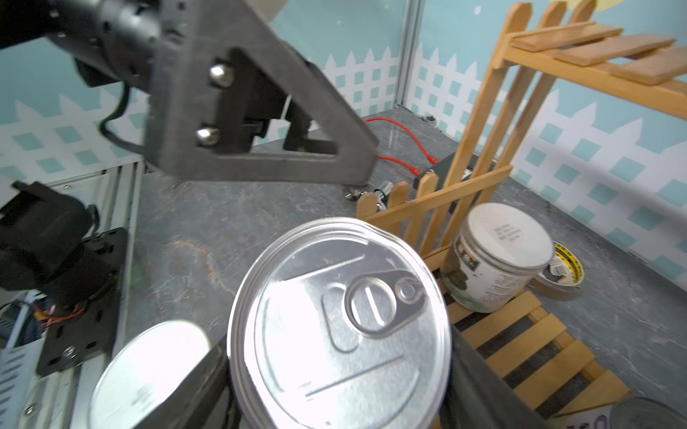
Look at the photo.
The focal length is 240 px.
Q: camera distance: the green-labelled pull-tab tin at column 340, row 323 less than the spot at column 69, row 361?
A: yep
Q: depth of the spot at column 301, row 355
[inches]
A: Somewhere near 2.9 inches.
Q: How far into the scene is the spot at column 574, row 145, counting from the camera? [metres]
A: Roughly 0.440 metres from the viewpoint.
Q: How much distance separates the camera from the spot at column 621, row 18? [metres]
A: 0.351 metres.
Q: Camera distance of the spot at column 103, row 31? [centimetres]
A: The camera is 11.6 centimetres from the spot at column 103, row 31.
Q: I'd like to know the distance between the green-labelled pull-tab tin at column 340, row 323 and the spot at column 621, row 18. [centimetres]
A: Approximately 57.7 centimetres.
